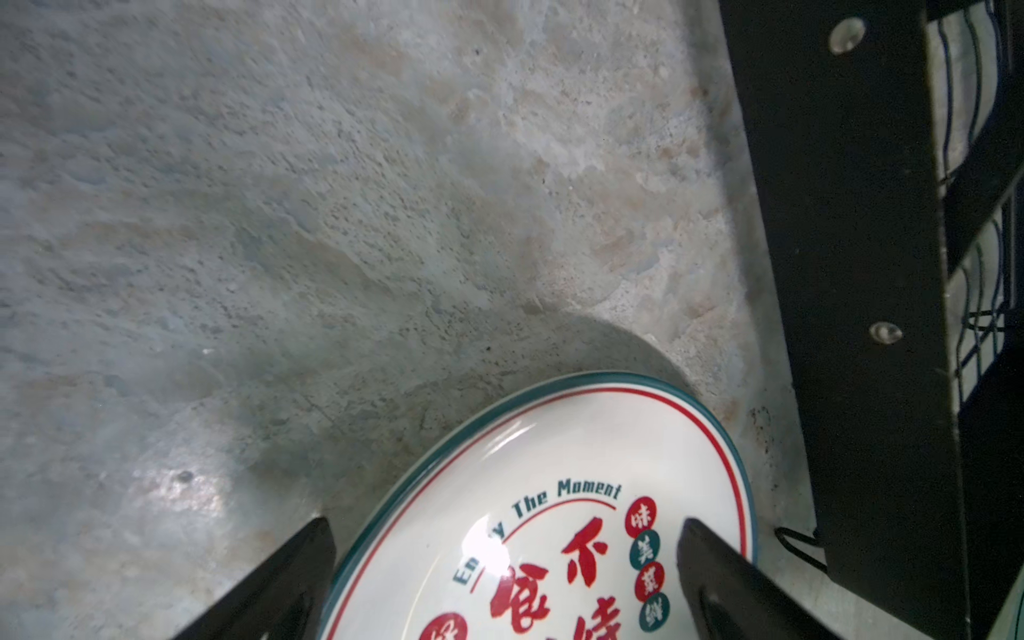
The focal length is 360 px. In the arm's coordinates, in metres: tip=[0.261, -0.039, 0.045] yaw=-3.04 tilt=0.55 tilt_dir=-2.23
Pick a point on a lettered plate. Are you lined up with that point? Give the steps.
Lettered plate: at (520, 538)
Spot straight below the gripper: (468, 484)
Offset right in the image ≈ 0.022 m
Offset up in the image ≈ -0.027 m
Image right, in the arm's axes = (cos(yaw), sin(yaw)) = (cos(-3.04), sin(-3.04)) = (-0.995, -0.101)
Image up, in the arm's axes = (-sin(yaw), cos(yaw)) = (0.101, -0.995)
Move = offset right × image right + offset up × image up = 0.022 × (-0.995, -0.101) + (-0.027) × (0.101, -0.995) = (-0.025, 0.025) m
New position = tip + move = (0.261, -0.039) + (-0.025, 0.025) = (0.236, -0.014) m
Length of the move = √((-0.025)² + 0.025²) = 0.035 m
Lined up (within 0.02 m)? 0.035 ≥ 0.02, so no
